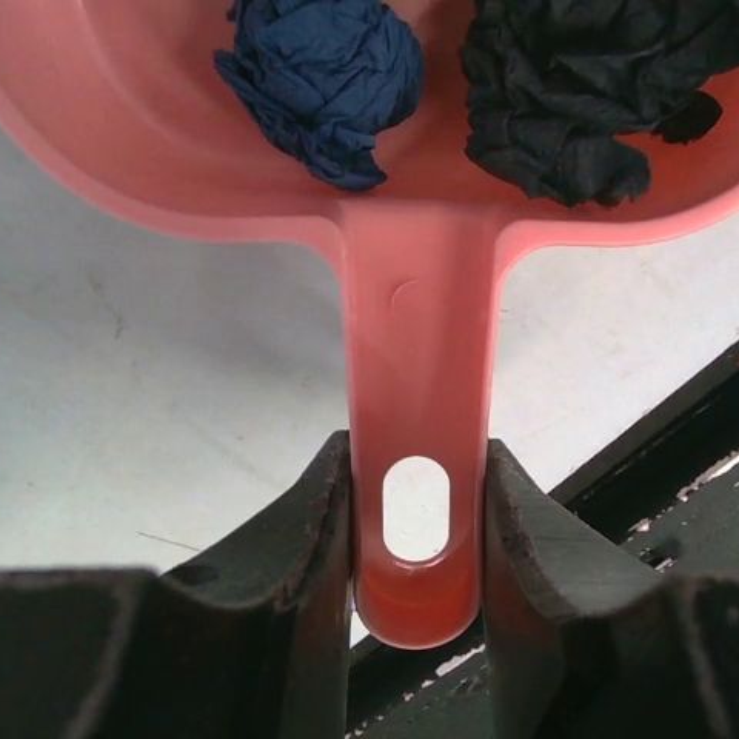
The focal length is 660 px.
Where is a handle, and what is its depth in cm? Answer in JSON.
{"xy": [419, 277], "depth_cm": 11.5}
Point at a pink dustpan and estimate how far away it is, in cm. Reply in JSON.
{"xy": [93, 77], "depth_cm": 11.7}
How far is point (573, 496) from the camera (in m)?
0.192
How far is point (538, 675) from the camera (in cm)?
6.3
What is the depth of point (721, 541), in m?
0.198
